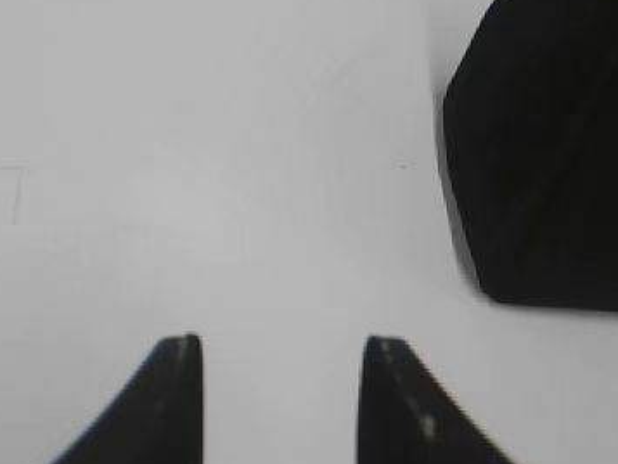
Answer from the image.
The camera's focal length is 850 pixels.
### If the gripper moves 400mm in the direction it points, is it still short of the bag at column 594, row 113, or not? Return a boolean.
False

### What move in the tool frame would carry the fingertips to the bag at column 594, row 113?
Move 0.136m to the right, 0.032m down and 0.253m forward.

